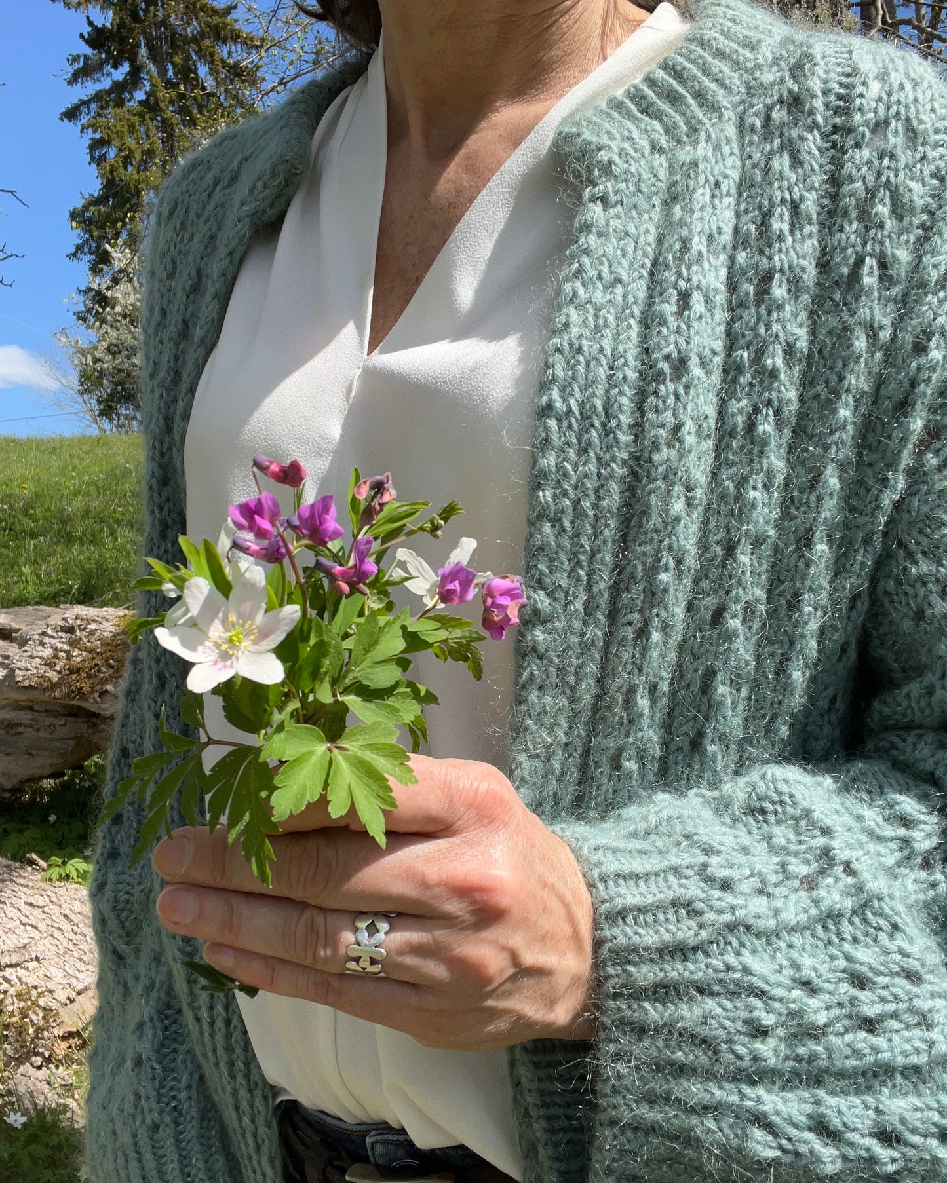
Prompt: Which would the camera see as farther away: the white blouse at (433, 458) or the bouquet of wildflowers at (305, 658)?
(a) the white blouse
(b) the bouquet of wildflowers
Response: (a) the white blouse

